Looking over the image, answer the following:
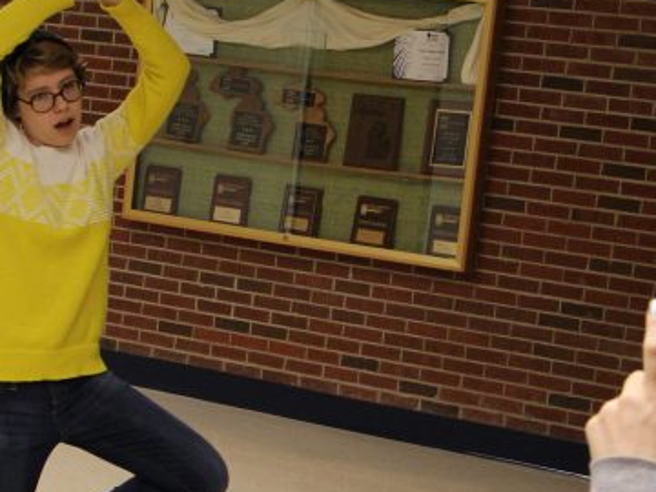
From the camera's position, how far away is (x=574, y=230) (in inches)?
289

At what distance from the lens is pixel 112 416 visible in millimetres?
3527

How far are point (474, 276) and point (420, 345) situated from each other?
410 mm

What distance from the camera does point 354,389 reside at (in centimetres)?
770

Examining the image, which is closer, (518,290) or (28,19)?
(28,19)

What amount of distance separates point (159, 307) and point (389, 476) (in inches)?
72.2

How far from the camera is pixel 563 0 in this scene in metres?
7.27

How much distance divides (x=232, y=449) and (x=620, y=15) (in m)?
2.51

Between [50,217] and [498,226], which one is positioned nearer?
[50,217]

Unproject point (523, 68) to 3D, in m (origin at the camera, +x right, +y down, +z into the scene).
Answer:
(0.87, -0.78, 7.35)

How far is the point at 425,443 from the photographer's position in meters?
7.55

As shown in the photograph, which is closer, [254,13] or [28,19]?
[28,19]

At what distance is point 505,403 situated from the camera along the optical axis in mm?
7434

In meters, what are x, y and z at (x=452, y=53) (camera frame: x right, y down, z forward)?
(0.56, -0.86, 7.42)

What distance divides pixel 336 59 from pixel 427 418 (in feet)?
5.63

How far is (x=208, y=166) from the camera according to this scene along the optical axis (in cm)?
799

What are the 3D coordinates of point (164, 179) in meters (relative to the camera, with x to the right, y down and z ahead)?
(-0.80, -0.32, 8.07)

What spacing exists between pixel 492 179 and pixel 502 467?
1290mm

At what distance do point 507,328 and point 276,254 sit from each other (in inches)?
47.1

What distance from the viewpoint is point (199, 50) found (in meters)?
7.93

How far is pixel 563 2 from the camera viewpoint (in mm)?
7273
